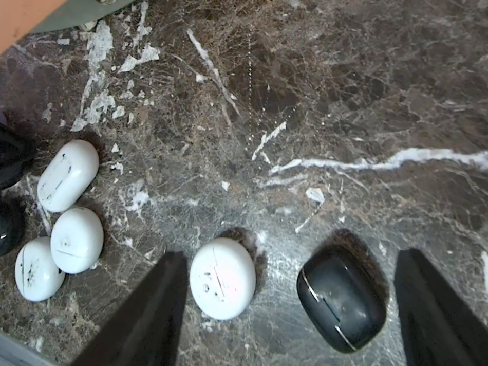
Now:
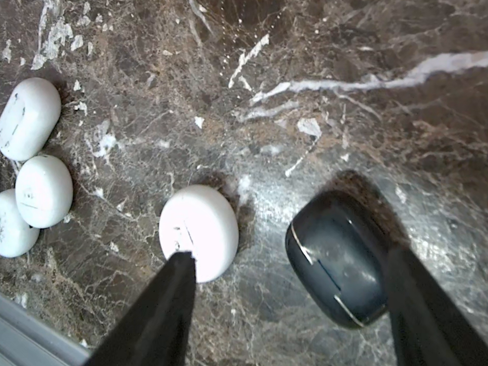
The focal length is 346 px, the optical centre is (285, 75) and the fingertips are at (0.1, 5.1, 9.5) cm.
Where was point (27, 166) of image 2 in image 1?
[64, 217]
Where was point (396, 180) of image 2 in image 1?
[379, 237]
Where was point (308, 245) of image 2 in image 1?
[315, 287]
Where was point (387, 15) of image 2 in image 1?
[374, 117]
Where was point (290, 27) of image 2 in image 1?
[302, 118]
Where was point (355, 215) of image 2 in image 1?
[350, 263]
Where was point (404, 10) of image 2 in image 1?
[385, 114]
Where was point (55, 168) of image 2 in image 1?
[90, 219]
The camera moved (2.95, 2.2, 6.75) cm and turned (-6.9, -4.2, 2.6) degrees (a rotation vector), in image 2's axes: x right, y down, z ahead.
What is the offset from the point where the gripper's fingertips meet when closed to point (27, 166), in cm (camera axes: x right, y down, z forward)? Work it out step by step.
Same point in image 1: (64, 217)
Lens distortion: small
Without the rotation = (64, 217) rotated by (6.9, 4.2, -2.6) degrees = (111, 174)
Parallax in x = 111 - 27 = 84 px
Pixels from centre = 111 - 285 = -174 px
Depth = (focal length * move right - pixels from centre * move ahead) / parallax = (346 * 2.95 - (-174) * 6.75) / 84 = (1020.7 - (-1174.5)) / 84 = 2195.2 / 84 = 26.1 cm
Right of the camera ~ -19.5 cm
Down from the camera ~ 6.5 cm
Offset = (right, down, depth) - fingertips = (-19.5, 6.5, 26.1) - (0.1, 5.1, 9.5) = (-19.6, 1.4, 16.6) cm
Between the fingers? no
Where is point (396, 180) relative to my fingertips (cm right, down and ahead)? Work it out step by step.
Same point in image 1: (379, 237)
Lens distortion: small
Without the rotation = (379, 237) rotated by (6.9, 4.2, -2.6) degrees = (408, 187)
Parallax in x = 408 - 396 = 12 px
Pixels from centre = 408 - 285 = 123 px
Depth = (focal length * move right - pixels from centre * move ahead) / parallax = (346 * 2.95 - 123 * 6.75) / 12 = (1020.7 - 830.25) / 12 = 190.45 / 12 = 15.9 cm
Right of the camera ~ 5.1 cm
Down from the camera ~ 4.5 cm
Offset = (right, down, depth) - fingertips = (5.1, 4.5, 15.9) - (0.1, 5.1, 9.5) = (5.0, -0.6, 6.4) cm
Between the fingers? no
